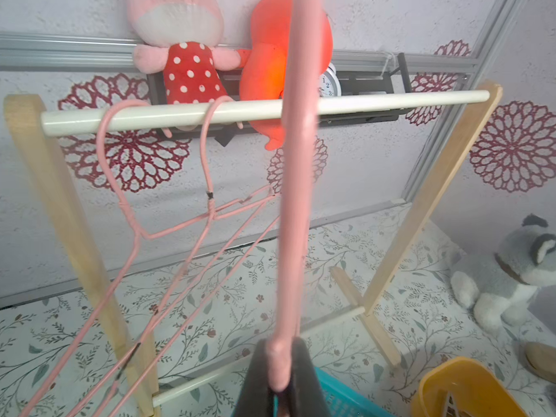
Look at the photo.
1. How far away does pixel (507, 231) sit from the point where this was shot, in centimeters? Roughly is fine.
71 cm
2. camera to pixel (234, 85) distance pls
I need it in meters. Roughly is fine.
0.40 m
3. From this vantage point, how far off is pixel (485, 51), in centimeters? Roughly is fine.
65 cm
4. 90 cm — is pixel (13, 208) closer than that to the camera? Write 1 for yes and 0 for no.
1
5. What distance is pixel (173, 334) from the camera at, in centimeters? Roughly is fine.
52 cm
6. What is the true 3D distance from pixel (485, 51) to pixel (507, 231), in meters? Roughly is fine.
0.43 m
